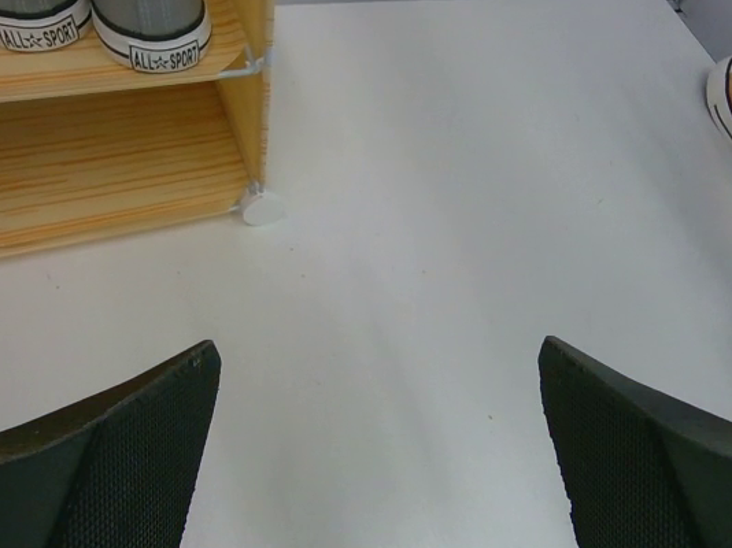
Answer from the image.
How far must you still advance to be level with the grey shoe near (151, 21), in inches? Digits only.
8.6
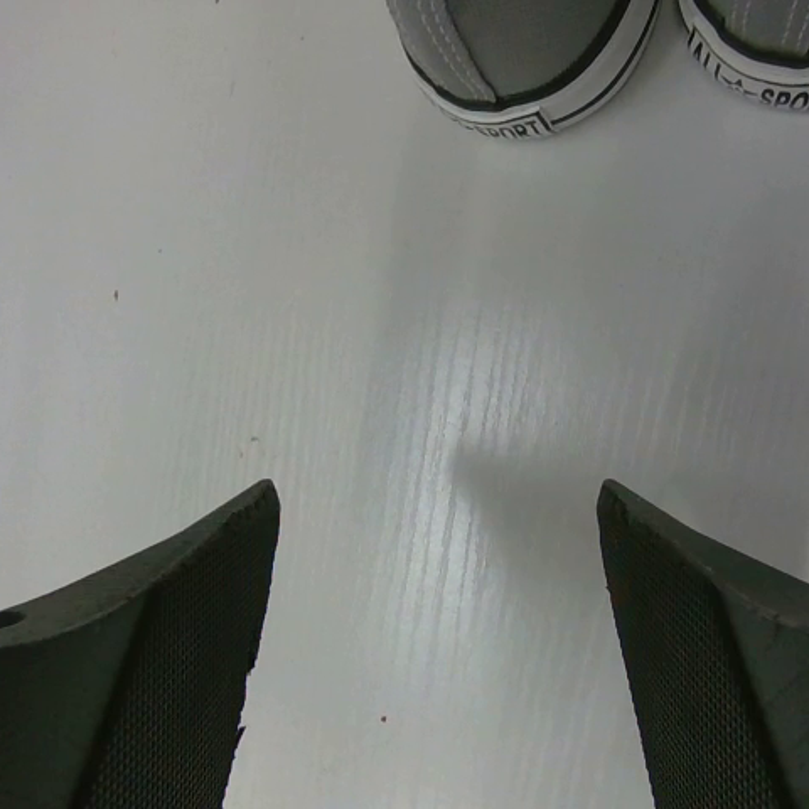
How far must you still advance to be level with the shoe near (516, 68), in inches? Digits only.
2.8
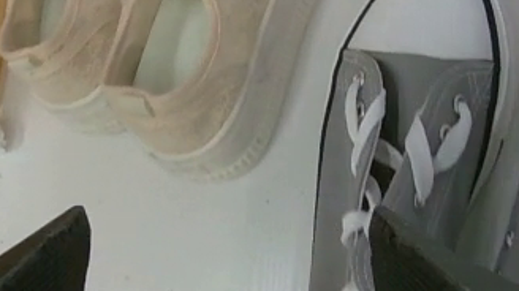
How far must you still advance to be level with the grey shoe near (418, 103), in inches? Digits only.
4.2
